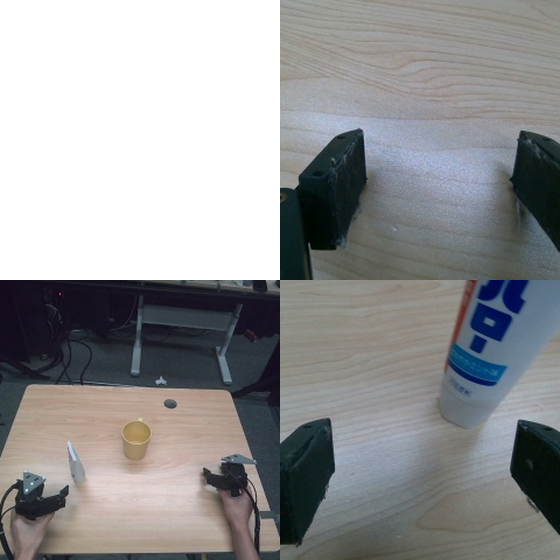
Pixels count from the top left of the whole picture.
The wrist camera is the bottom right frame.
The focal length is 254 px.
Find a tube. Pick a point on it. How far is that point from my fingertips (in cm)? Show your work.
Where the fingertips would meet: pixel (420, 437), depth ~ 11.4 cm
Tube: pixel (495, 344), depth ~ 11.0 cm
Forward = object depth - fingertip depth = 11.0 - 11.4 = -0.4 cm
Right of the fingertips ~ 3.2 cm
Down from the fingertips ~ -4.0 cm
Straight-line distance = sqrt(forward**2 + right**2 + down**2) = sqrt((-0.4)**2 + 3.2**2 + (-4.0)**2) = 5.1 cm
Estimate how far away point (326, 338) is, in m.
0.20
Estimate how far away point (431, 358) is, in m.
0.20
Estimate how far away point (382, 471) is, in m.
0.14
